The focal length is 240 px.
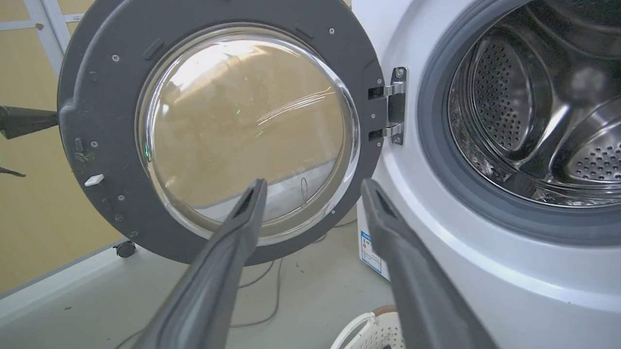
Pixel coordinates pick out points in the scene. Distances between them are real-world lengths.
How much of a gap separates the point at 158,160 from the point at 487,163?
0.751m

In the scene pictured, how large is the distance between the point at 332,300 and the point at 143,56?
2.111ft

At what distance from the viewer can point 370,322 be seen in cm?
42.6

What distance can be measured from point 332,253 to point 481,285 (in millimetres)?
442

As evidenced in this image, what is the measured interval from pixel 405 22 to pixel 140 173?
0.445m

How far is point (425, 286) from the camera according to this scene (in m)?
0.062

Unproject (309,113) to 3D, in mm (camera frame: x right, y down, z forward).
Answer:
(-2, -86, 335)

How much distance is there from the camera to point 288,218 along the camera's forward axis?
0.363m

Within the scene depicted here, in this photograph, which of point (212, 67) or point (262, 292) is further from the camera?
point (262, 292)

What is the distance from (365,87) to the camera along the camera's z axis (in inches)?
15.01

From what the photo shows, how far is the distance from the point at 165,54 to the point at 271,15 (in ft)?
0.448

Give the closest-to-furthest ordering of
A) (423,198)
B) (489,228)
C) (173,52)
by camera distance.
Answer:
(173,52), (489,228), (423,198)

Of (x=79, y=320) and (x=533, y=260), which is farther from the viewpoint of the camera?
(x=79, y=320)

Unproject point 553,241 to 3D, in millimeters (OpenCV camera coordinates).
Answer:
(334, 93, 312)

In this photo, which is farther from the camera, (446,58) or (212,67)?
(446,58)

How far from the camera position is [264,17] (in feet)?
0.958

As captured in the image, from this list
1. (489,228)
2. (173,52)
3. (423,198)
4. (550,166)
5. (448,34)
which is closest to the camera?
(173,52)

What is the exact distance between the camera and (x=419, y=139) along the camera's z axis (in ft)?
1.402

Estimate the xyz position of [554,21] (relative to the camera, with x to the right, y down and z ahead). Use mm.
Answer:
(514, -324, 466)

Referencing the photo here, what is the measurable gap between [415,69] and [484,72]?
0.383m

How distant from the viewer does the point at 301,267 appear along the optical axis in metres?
0.740

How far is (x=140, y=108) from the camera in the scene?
0.915 ft

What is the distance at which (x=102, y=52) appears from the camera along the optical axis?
0.248 metres
